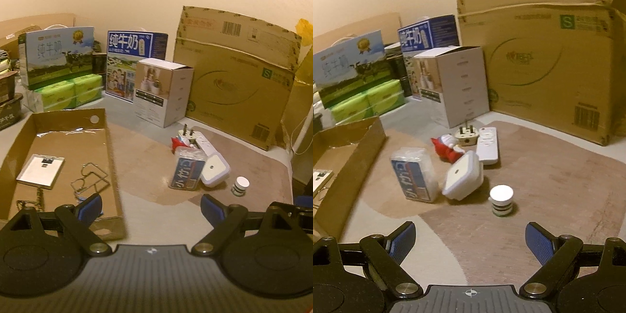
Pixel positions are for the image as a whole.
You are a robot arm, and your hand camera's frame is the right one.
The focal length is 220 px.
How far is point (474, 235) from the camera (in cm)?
27.6
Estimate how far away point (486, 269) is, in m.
0.234
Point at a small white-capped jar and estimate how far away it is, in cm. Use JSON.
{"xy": [501, 200], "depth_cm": 27.7}
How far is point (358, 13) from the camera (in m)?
1.329
